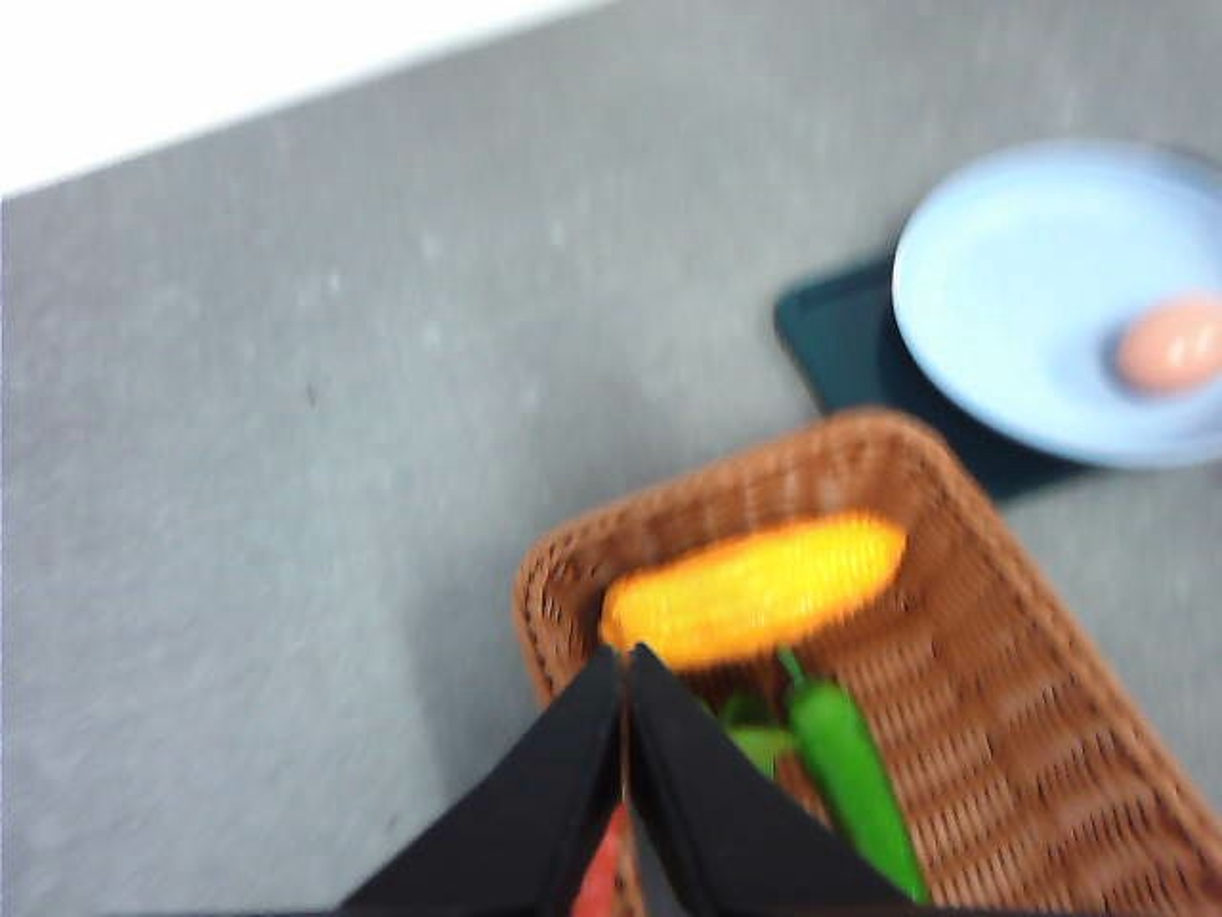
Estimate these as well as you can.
Reading the scene left to right like a line of text, which comes first, the pinkish-brown egg near 1169,352 or the green pepper near 837,749?
The green pepper.
In a right-to-left scan of the image, is the pinkish-brown egg near 1169,352 met before or after the midpoint?
Before.
